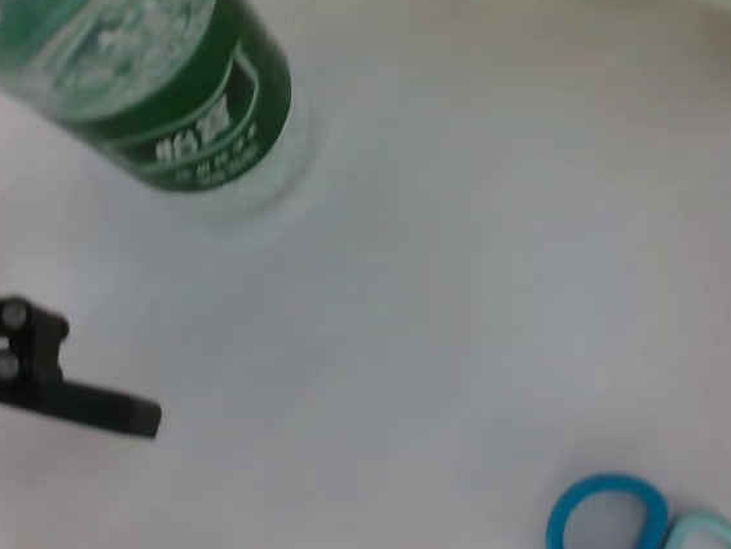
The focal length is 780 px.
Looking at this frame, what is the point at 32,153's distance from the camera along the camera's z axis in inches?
10.68

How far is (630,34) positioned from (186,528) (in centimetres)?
19.6

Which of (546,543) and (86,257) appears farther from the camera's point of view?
(86,257)

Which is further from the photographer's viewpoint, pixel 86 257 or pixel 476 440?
pixel 86 257

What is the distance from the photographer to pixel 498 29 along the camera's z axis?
245 millimetres

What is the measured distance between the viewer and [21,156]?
0.892ft

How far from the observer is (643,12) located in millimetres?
236

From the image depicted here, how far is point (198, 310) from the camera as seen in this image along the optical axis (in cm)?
24.4

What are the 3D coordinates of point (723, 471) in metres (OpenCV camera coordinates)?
(0.092, 0.051, 0.204)

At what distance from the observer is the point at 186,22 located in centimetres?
16.6

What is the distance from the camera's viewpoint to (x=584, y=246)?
0.735 feet

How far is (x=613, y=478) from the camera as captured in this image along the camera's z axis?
20.5 cm

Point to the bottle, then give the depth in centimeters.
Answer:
(177, 75), 17.2 centimeters

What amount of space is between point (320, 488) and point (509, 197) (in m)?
0.101

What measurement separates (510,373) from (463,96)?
0.086 metres

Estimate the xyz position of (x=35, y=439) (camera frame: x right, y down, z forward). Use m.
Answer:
(-0.103, 0.052, 0.246)

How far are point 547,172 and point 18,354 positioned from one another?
0.518ft
